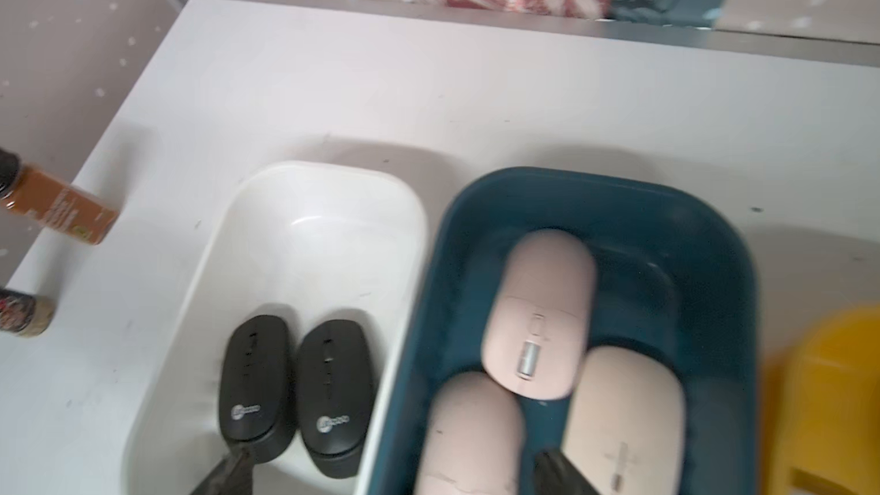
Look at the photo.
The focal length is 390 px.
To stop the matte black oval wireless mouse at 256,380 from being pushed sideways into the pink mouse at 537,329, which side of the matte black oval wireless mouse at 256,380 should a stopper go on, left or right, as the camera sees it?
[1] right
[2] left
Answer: [1] right
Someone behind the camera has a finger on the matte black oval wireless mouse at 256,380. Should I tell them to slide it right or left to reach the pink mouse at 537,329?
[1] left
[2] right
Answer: [2] right
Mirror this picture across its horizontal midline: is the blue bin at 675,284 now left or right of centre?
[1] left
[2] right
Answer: [2] right
